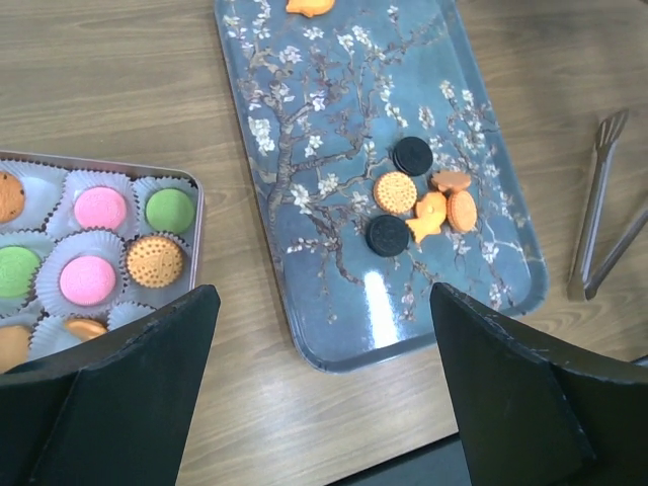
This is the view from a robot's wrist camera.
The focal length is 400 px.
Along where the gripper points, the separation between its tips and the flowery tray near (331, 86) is 0.350 metres.
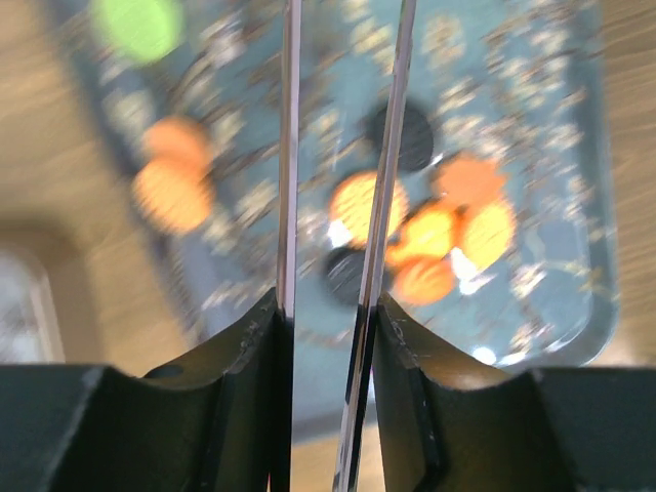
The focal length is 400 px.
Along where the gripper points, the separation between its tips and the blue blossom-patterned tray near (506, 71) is 0.166 metres.
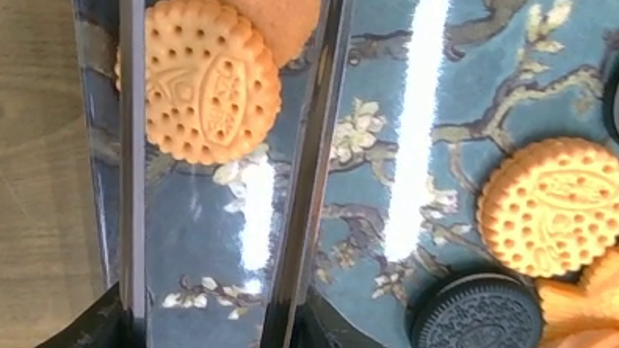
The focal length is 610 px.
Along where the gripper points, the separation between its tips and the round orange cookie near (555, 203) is 0.047 metres.
